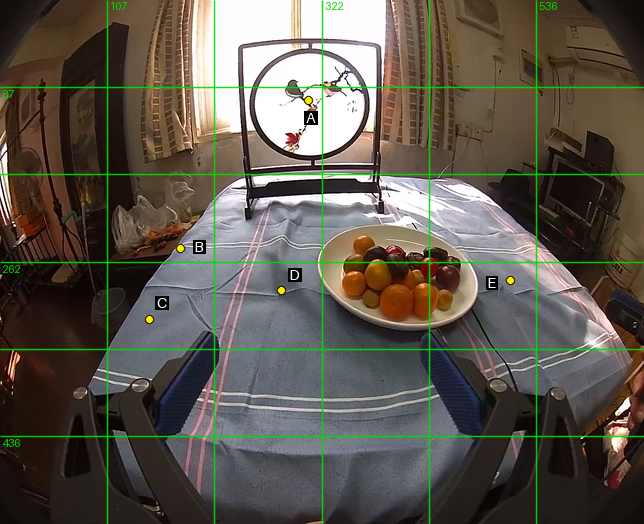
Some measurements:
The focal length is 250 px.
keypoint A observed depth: 51.3 cm
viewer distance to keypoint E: 37.5 cm
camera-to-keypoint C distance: 30.5 cm
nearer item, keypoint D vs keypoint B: keypoint D
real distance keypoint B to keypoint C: 19.3 cm
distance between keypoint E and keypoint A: 60.2 cm
